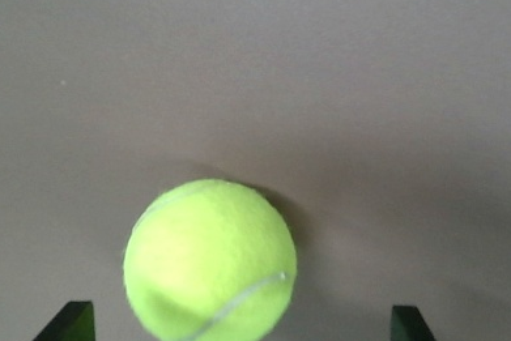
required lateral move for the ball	Left
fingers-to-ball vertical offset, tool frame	Up by 2 cm
